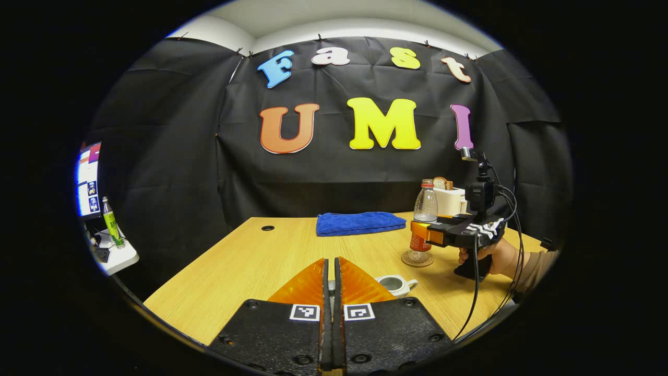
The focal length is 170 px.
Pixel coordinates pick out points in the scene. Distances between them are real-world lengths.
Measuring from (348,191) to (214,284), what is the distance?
0.624 meters

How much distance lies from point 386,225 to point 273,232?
40.3cm

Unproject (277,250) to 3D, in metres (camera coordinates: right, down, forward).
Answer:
(-0.155, 0.190, 0.422)

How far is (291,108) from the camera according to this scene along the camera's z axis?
0.717m

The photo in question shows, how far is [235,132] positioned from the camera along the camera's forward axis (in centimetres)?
69.3

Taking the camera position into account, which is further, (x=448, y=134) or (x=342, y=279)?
(x=448, y=134)

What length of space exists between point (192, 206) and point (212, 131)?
1.430 ft

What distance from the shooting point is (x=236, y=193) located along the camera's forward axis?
2.436ft

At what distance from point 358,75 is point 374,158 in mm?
512

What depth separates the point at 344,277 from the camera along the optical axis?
0.108 metres

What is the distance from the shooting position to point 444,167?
663 millimetres

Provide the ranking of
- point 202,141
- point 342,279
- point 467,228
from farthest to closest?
point 202,141
point 467,228
point 342,279

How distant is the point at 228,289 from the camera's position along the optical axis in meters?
0.225

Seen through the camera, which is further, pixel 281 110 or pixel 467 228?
pixel 281 110

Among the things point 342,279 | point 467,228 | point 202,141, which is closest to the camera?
point 342,279

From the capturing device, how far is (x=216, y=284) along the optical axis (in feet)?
0.744

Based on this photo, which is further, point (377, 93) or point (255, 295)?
point (377, 93)

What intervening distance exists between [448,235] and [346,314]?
0.226 metres

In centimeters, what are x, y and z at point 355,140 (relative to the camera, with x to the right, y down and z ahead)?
(10.0, -25.4, 69.6)

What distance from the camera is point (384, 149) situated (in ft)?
2.255

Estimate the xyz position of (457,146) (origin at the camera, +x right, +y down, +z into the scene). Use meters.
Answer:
(0.609, -0.248, 0.621)

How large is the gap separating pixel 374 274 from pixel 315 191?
1.620 ft

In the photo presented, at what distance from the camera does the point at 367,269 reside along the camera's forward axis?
33.8 centimetres
